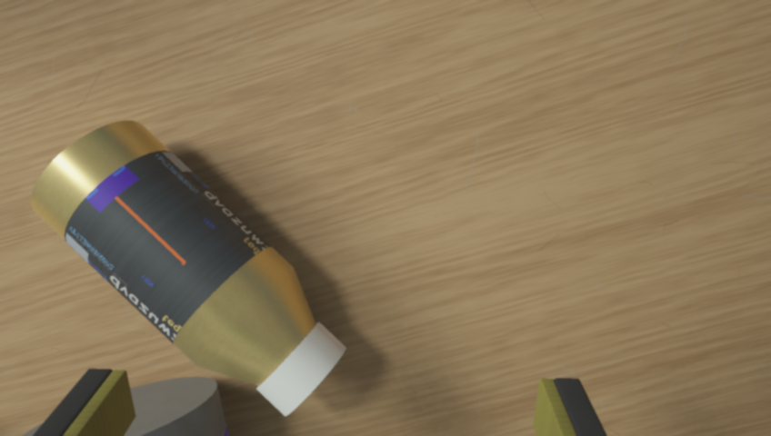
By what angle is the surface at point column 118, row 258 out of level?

16 degrees.

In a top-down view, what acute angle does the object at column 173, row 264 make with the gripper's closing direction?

42 degrees.

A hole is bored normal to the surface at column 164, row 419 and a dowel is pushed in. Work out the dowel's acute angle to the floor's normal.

90 degrees.

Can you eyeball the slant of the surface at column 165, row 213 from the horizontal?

35 degrees.

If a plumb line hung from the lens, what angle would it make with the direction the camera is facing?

5 degrees.

